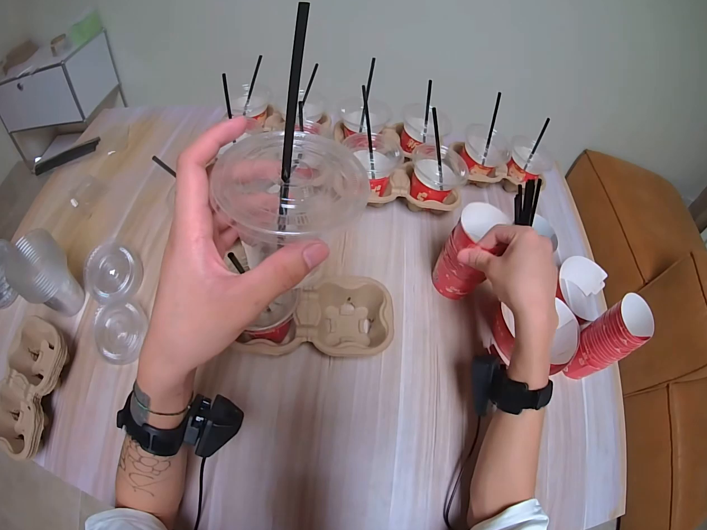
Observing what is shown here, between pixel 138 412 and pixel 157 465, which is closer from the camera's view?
pixel 138 412

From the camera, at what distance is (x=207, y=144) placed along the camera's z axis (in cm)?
18.6

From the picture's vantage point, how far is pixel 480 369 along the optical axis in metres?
0.367

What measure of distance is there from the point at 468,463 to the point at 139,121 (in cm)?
92.4

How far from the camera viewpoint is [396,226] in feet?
1.851

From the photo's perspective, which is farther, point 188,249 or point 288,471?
point 288,471

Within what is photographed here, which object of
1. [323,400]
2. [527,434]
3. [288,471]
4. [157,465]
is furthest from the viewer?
[323,400]

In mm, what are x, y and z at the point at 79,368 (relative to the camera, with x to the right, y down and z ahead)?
(-400, 159, 372)

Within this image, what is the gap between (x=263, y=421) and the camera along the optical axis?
0.385 meters

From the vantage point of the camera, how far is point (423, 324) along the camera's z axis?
1.576 feet

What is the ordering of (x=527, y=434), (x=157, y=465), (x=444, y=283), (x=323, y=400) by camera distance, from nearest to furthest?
(x=157, y=465)
(x=527, y=434)
(x=323, y=400)
(x=444, y=283)

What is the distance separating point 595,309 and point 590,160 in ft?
4.719

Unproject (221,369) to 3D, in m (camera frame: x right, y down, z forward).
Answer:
(-0.172, 0.139, 0.416)

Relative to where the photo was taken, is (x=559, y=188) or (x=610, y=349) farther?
(x=559, y=188)

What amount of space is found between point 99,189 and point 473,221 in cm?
67.1

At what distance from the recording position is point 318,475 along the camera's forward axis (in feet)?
1.173

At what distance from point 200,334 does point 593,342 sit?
0.477 meters

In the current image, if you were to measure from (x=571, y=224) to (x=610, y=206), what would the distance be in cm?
109.6

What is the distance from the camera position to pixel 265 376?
0.419 meters

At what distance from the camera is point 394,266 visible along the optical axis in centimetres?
52.2

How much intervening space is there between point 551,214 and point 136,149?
89.8cm

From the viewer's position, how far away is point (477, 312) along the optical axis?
0.502 m

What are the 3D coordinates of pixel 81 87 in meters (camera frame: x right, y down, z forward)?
(-1.321, -0.843, 1.109)
